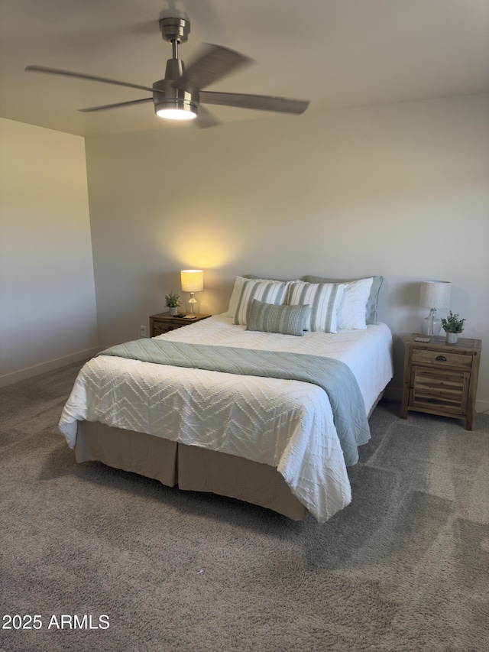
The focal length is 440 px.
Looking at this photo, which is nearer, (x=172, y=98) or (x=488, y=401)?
(x=172, y=98)

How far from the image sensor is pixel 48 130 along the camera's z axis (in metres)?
4.56

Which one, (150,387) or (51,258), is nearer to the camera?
(150,387)

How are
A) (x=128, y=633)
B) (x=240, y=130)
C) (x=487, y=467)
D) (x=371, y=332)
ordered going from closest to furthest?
(x=128, y=633), (x=487, y=467), (x=371, y=332), (x=240, y=130)

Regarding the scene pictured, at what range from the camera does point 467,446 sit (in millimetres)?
3117

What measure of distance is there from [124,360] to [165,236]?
245 cm

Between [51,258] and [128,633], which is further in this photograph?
[51,258]

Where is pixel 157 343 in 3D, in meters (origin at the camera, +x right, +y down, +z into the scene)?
(-0.60, 0.12, 3.04)

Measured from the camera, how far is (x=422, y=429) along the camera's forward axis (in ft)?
11.2

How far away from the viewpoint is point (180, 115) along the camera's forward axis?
236 centimetres

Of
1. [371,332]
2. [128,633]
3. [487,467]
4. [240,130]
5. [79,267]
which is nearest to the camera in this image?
[128,633]

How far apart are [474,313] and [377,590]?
8.23 feet

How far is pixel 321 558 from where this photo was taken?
2.05 meters

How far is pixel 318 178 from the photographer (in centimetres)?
401

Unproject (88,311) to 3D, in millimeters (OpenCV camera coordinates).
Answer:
(-1886, -175, 5316)

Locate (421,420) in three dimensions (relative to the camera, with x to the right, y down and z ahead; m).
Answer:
(1.43, 0.77, 3.56)

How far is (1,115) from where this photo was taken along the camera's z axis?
4.02 metres

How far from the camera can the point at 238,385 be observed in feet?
7.63

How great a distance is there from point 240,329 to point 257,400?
153 centimetres

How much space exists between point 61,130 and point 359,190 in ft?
10.4

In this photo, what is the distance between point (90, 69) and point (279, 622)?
327 centimetres

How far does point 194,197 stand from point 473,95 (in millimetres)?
2624

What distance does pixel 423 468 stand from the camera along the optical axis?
111 inches
